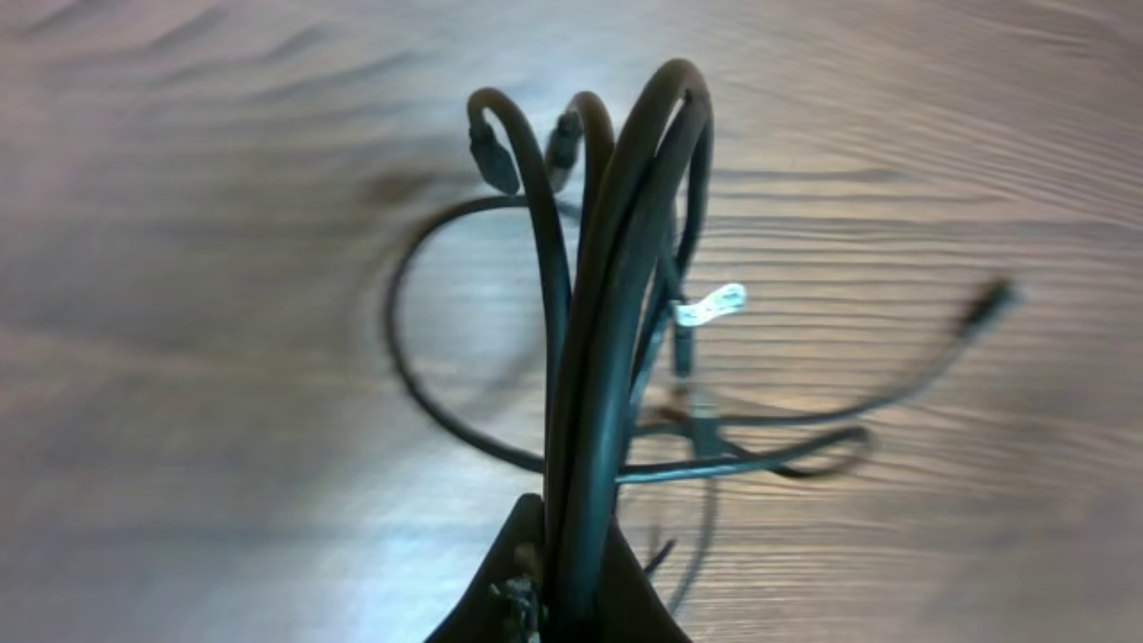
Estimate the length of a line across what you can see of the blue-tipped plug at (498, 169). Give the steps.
Real size ≈ 2.8 cm
Endpoints: (477, 126), (510, 193)
Size in the image = √((510 − 477)² + (193 − 126)²) = 75 px
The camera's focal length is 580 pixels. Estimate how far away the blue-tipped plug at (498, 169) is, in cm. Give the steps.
Distance = focal length × real size / size in the image = 580 × 2.8 / 75 = 21.7 cm
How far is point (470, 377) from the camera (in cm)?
24.6
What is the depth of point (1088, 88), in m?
0.316
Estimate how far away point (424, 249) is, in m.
0.231
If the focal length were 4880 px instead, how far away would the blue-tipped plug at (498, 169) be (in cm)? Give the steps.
Distance = focal length × real size / size in the image = 4880 × 2.8 / 75 = 182.2 cm
